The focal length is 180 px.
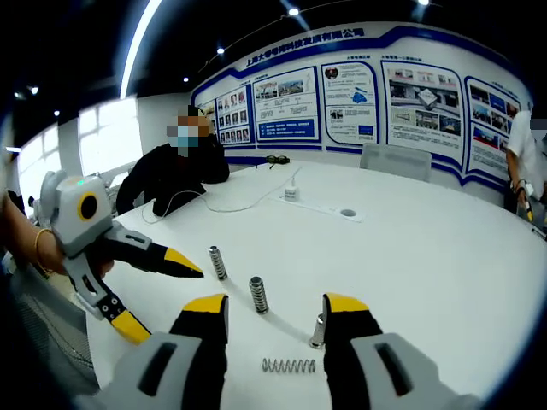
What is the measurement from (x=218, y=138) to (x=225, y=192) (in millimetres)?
3495

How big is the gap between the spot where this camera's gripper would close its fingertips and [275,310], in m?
0.099

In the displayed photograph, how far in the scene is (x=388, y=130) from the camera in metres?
1.550

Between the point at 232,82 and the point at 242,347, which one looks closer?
the point at 242,347

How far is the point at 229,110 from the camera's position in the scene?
3033mm

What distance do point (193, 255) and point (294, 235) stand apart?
20.4cm

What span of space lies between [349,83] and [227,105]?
2.376m

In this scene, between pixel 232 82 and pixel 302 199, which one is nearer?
pixel 302 199

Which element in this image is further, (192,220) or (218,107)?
(218,107)

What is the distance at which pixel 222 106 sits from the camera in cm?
310.3

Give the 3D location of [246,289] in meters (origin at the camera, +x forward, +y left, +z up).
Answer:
(0.236, 0.042, -0.112)

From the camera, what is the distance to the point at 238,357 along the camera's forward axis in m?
0.141

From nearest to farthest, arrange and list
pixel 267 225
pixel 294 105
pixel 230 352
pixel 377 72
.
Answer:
pixel 230 352 < pixel 267 225 < pixel 377 72 < pixel 294 105

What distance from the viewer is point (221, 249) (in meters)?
0.329

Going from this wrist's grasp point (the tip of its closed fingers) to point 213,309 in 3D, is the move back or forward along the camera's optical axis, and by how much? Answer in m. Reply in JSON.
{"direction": "back", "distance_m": 0.047}

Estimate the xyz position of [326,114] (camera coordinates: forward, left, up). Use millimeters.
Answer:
(1960, -631, 1207)

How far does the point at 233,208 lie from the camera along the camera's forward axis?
0.504 meters

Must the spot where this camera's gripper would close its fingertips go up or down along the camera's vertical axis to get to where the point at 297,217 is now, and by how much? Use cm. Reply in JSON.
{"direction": "up", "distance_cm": 4.7}

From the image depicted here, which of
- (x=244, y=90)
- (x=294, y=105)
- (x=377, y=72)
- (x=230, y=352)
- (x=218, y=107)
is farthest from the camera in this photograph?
(x=218, y=107)

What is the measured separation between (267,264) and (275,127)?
2.645 m

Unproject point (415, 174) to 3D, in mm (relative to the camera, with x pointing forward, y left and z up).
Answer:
(728, -736, 194)

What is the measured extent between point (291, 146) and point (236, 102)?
146.9cm

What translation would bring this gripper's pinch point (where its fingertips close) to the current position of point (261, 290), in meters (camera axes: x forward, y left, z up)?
(0.056, 0.021, -0.025)

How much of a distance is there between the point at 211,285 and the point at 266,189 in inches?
17.49

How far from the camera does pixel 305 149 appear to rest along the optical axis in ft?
7.846

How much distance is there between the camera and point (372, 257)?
0.272m

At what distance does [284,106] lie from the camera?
7.501 ft
